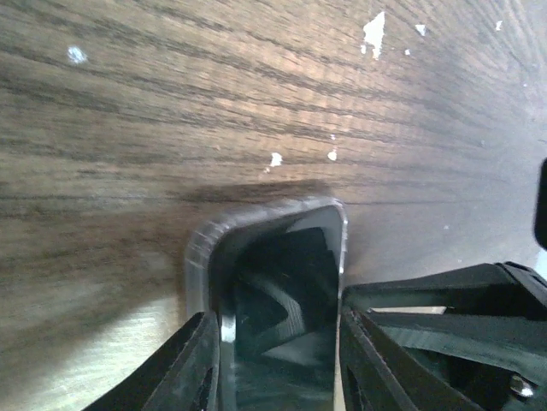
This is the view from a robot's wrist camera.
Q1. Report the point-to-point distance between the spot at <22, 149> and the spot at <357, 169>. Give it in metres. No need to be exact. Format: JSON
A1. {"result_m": 0.13}

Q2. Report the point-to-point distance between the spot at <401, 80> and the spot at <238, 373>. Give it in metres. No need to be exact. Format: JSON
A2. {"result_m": 0.15}

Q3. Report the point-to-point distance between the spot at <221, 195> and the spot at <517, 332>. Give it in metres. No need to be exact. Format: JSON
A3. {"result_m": 0.12}

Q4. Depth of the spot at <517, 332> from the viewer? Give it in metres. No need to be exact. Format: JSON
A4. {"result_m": 0.12}

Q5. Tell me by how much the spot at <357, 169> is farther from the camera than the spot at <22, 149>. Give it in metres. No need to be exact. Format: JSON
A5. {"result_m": 0.09}

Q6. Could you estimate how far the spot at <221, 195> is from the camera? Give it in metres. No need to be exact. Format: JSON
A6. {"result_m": 0.11}

